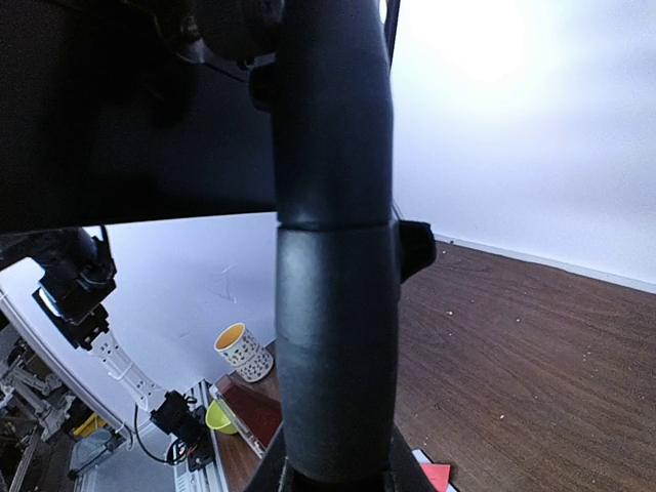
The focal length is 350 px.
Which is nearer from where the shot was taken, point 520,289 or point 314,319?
point 314,319

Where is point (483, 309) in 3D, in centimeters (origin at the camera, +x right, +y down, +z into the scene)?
(26.9, 11.6, 57.9)

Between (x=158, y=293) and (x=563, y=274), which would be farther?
(x=158, y=293)

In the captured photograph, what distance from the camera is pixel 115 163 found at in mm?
66

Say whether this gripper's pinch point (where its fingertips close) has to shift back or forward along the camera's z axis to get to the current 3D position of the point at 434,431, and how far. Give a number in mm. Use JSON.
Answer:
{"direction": "forward", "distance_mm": 340}

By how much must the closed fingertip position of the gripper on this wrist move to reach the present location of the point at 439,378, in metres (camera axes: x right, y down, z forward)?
(0.167, 0.160, 0.417)

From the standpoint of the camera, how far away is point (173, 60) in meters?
0.07

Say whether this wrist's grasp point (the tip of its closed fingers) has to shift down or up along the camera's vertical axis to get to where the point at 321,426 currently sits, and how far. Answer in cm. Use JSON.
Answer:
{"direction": "up", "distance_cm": 2.5}

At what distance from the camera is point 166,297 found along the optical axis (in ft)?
2.63

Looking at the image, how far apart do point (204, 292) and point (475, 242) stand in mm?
675

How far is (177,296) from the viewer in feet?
2.67

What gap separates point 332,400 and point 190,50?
79 mm

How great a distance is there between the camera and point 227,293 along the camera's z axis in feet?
2.84

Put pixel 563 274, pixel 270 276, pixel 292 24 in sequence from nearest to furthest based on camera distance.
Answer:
pixel 292 24 → pixel 563 274 → pixel 270 276

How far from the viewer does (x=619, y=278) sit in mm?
437

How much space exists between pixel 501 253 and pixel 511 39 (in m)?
0.43

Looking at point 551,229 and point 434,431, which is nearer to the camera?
point 434,431

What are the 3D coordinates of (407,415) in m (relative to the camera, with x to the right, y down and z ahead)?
(0.113, 0.261, 0.479)

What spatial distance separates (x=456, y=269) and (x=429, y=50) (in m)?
0.45

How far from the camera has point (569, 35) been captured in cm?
31.9

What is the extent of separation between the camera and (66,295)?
0.896 ft

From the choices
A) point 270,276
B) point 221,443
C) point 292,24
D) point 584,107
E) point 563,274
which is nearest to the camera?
point 292,24

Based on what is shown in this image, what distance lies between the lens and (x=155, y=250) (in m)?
0.77

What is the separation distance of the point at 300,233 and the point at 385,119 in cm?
2.0

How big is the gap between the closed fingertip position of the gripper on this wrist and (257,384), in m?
0.72

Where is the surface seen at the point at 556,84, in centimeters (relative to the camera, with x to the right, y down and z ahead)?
(31.3, -22.4, 38.4)

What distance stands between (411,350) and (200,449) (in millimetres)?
491
